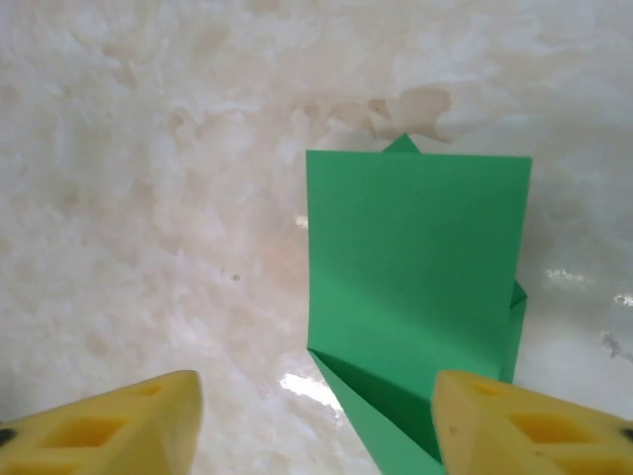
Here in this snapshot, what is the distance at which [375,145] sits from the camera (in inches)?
7.55

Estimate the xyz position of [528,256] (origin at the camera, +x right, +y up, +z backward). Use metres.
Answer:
(0.089, -0.006, -0.162)

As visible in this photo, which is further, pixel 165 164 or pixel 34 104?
pixel 34 104

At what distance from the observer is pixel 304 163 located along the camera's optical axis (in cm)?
20.7

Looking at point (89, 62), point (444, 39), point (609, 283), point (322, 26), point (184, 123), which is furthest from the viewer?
point (89, 62)

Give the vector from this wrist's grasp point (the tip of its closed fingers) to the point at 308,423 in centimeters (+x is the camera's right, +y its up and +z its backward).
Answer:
(-0.5, -5.8, -10.6)

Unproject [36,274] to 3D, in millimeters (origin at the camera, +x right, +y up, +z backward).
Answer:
(-220, -26, -301)

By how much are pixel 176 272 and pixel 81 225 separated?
98 mm

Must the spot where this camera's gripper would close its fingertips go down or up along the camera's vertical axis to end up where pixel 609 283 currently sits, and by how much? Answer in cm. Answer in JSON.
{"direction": "up", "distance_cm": 1.9}

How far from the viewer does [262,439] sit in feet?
0.688

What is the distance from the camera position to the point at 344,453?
190mm

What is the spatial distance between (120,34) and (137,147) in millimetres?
88

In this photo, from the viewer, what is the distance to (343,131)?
0.199 metres

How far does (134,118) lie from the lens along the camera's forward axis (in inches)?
10.36

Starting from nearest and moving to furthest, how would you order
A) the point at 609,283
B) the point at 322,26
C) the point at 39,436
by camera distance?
the point at 39,436 → the point at 609,283 → the point at 322,26

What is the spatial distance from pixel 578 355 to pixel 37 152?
0.381 meters

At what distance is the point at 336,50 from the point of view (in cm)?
20.2

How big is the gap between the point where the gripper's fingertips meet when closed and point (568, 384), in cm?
11.9

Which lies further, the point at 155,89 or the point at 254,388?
the point at 155,89

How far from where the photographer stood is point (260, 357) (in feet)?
0.699

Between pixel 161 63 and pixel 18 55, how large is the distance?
6.69 inches

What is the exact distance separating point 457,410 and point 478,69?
0.153 m

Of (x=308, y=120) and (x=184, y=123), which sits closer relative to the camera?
(x=308, y=120)

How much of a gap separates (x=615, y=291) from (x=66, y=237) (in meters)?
0.334

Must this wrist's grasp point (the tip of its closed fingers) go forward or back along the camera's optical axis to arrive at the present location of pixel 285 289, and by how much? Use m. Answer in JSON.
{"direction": "forward", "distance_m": 0.115}

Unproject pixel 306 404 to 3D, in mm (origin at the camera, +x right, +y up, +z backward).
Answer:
(-6, -84, -200)

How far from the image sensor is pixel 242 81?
22.7 centimetres
